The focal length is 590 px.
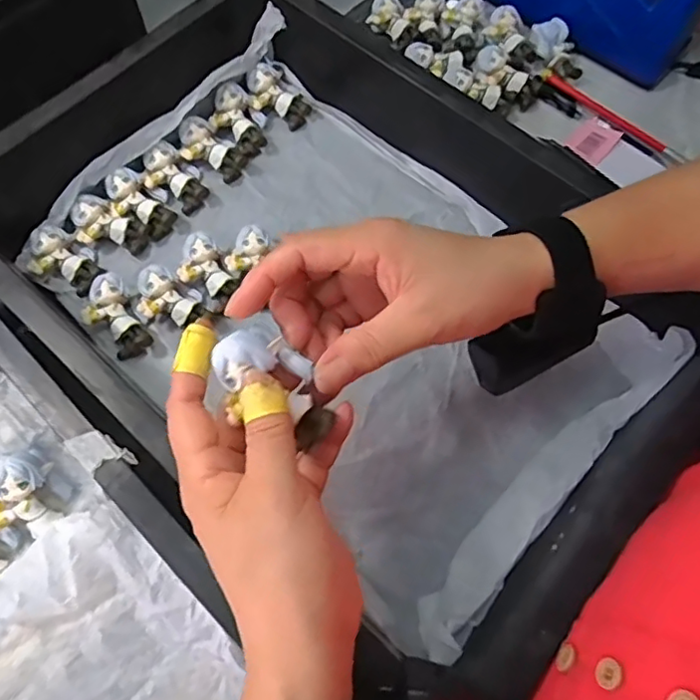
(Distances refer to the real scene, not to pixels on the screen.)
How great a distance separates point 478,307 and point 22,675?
0.287m

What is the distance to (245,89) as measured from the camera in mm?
495

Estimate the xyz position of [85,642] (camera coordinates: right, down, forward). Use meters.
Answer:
(-0.137, 0.151, 0.308)

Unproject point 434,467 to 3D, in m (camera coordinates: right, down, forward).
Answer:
(0.055, 0.077, 0.394)

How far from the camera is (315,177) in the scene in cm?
48.5

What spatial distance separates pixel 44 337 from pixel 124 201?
15.7 centimetres

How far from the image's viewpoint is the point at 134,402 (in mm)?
318

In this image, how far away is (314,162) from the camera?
0.490 m

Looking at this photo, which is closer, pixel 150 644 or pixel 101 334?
pixel 150 644

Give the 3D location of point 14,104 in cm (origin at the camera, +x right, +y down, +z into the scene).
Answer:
(-28.2, -20.7, 48.1)

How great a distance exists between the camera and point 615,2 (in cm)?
47.6

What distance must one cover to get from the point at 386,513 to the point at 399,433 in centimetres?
5.2

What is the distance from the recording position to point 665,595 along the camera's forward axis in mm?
239

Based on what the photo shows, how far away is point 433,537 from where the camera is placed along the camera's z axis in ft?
1.249

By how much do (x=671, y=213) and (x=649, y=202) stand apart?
0.041ft

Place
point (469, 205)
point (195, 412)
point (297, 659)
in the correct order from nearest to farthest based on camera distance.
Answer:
1. point (297, 659)
2. point (195, 412)
3. point (469, 205)

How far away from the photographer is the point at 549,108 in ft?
1.664

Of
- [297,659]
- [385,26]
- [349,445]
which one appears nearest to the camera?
[297,659]

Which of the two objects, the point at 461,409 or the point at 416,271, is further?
the point at 461,409

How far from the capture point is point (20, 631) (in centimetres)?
30.3

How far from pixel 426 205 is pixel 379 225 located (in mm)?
215

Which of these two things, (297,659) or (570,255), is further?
(570,255)

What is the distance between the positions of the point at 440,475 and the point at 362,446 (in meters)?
0.054
